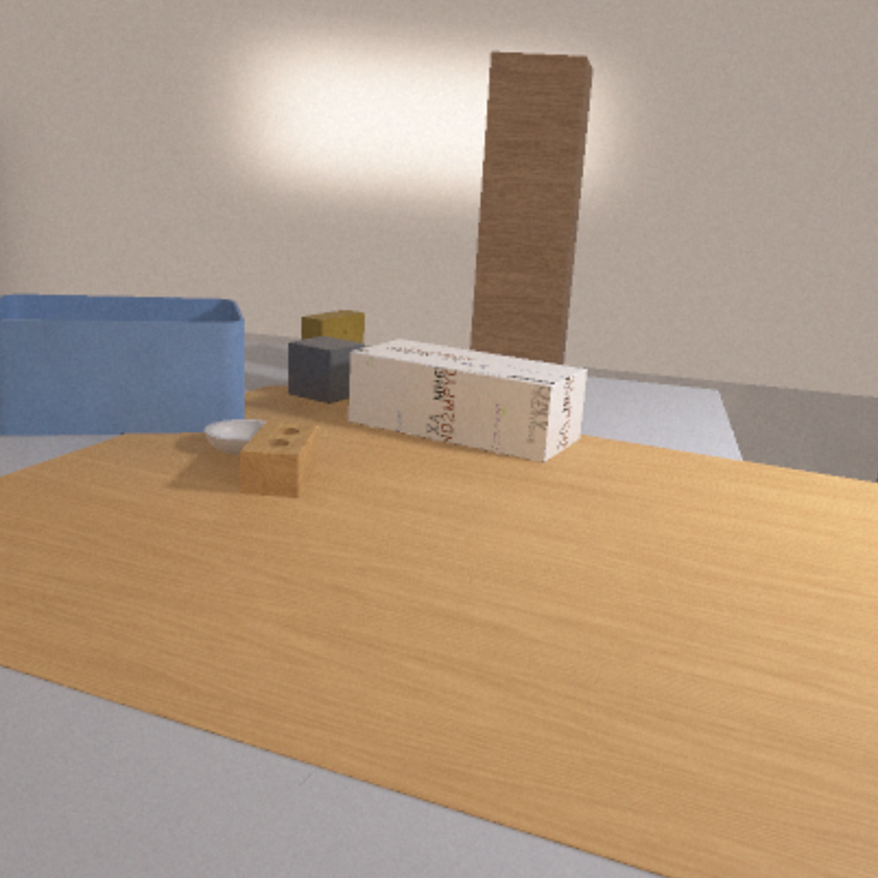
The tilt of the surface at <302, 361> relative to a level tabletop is 90°.
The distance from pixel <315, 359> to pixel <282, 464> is 22.5 cm.
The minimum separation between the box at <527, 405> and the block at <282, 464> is 9.7 cm.
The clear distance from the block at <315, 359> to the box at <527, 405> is 3.8 cm.
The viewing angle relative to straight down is 74°.
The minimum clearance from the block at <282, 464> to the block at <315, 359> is 15.3 cm.
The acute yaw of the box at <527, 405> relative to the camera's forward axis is 63°.
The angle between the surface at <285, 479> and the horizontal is 90°.
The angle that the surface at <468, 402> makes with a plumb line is 0°.
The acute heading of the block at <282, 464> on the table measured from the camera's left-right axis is 87°.
